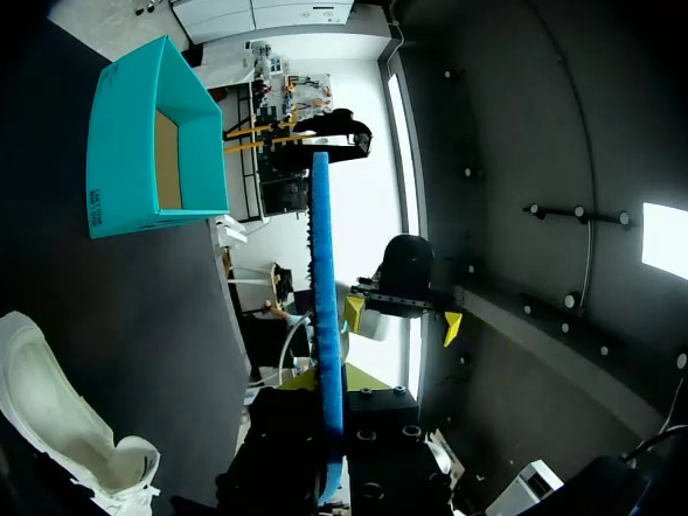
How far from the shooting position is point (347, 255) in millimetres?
3236

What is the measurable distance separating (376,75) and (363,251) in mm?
2681

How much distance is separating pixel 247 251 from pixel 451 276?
276.4 cm

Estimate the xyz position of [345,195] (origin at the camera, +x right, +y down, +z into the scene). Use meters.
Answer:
(0.017, -0.804, 3.108)

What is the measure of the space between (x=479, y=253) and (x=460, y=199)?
30.58 inches

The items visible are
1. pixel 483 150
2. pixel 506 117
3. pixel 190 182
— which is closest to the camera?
pixel 190 182

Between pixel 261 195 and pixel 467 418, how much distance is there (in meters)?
4.507

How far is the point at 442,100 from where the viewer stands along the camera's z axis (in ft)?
8.953

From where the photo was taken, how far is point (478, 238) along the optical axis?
9.558ft

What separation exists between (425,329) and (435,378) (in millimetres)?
1091

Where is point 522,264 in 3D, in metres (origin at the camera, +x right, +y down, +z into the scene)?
(1.919, 0.044, 2.146)

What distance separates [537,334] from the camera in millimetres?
1621

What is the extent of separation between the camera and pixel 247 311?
2.895 m

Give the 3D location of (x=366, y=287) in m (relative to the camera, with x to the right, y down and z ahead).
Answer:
(0.029, 0.039, 0.324)

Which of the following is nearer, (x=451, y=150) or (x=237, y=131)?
(x=237, y=131)

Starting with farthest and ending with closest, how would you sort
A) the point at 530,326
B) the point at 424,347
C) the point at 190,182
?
the point at 424,347 → the point at 530,326 → the point at 190,182

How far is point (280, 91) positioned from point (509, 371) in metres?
4.613

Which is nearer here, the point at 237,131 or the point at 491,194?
the point at 237,131

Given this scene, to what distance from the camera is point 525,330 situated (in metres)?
1.796

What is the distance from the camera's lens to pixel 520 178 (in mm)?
1987

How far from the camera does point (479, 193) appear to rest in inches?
107.79

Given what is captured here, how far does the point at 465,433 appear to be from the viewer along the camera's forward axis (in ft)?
10.136

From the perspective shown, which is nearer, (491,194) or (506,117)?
(506,117)
